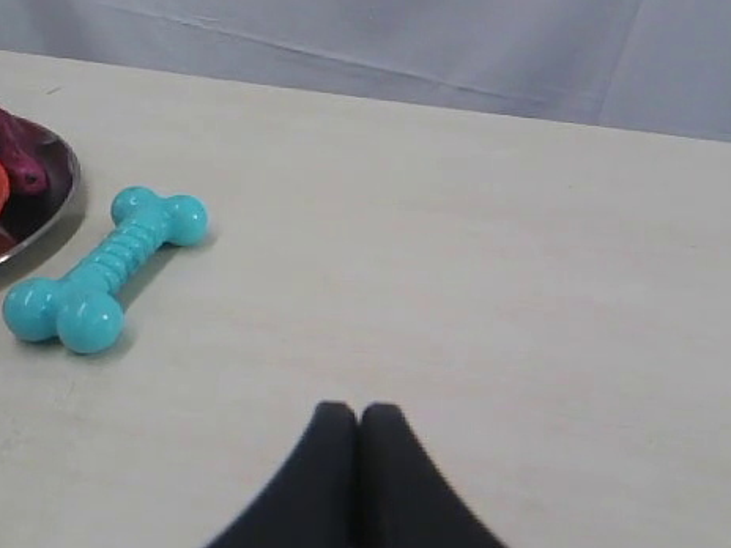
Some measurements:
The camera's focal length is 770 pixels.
pixel (x=569, y=70)-pixel (x=111, y=537) closer to camera = Pixel (x=111, y=537)
pixel (x=665, y=259) depth from viewpoint = 50 centimetres
depth excess of pixel (x=364, y=59) over pixel (x=693, y=372) = 64 centimetres
pixel (x=25, y=493) depth estimate = 32 centimetres
measured depth of pixel (x=35, y=496) = 32 centimetres
pixel (x=111, y=537) / pixel (x=569, y=70) distance = 87 centimetres
